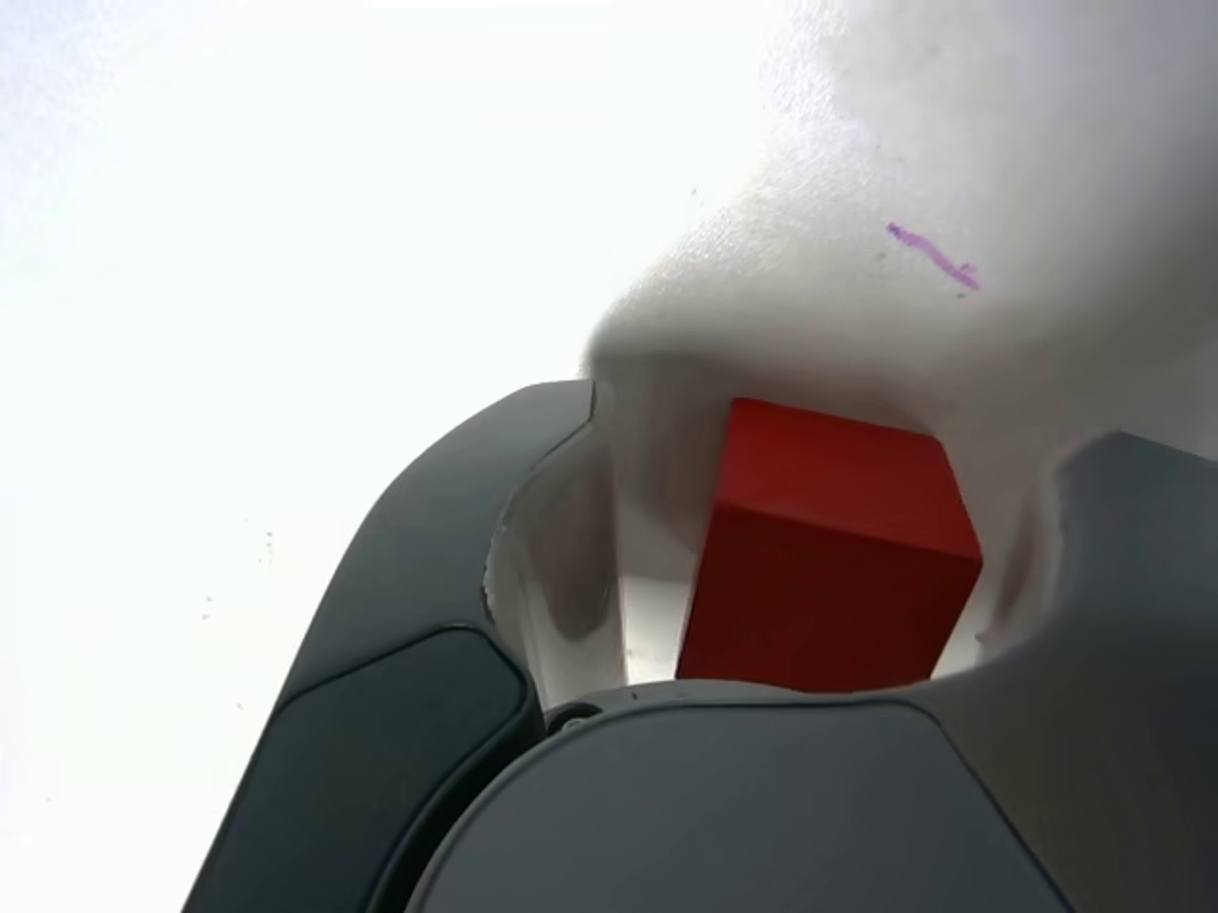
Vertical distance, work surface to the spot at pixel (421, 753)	3.8 inches
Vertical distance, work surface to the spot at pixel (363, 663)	3.5 inches
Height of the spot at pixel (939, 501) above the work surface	0.9 inches
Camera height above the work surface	5.3 inches
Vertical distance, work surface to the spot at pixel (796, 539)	1.5 inches
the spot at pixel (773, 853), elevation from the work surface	4.0 inches
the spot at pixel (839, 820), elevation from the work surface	3.9 inches
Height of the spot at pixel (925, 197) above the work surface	0.0 inches
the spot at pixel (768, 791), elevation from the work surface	3.8 inches
